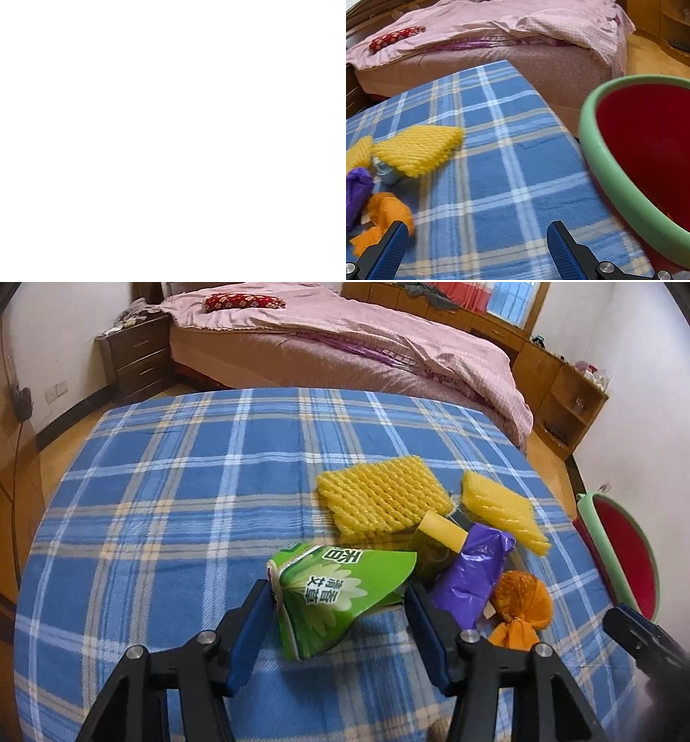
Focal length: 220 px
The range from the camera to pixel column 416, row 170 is 16.9 cm.
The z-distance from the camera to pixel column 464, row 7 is 193.3 cm.
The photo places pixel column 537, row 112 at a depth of 25.0 cm.
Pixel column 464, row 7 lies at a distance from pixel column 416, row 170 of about 231.6 cm.
